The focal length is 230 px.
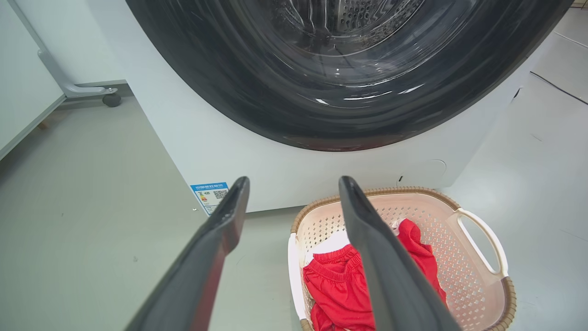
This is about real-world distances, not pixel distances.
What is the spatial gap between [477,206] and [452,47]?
1.587 ft

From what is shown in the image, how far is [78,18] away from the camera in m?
0.778

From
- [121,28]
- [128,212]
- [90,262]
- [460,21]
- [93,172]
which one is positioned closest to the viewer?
[121,28]

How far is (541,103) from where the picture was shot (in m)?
0.991

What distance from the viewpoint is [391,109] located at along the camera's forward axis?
312 mm

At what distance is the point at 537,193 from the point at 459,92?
61.8cm

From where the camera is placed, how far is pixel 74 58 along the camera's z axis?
0.886 m

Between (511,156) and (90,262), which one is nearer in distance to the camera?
(90,262)

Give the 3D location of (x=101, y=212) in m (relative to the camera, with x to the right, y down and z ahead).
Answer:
(-0.507, 0.093, 0.562)

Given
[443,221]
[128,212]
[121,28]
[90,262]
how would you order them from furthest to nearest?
[128,212] → [90,262] → [443,221] → [121,28]

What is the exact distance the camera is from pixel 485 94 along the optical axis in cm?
30.3

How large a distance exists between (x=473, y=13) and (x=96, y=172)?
0.947 metres

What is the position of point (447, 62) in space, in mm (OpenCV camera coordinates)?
(203, -154, 288)

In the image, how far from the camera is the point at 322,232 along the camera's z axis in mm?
428

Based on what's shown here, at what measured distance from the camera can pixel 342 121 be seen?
31.3 cm

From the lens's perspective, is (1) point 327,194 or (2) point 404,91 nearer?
(2) point 404,91

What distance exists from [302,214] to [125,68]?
1.020 ft

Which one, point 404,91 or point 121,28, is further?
point 404,91

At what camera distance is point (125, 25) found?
228mm

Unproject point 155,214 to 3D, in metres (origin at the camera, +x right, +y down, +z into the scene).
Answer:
(-0.358, 0.097, 0.558)

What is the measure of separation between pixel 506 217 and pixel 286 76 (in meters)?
0.675

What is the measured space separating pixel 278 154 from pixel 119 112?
0.911 meters

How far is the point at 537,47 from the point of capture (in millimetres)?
258
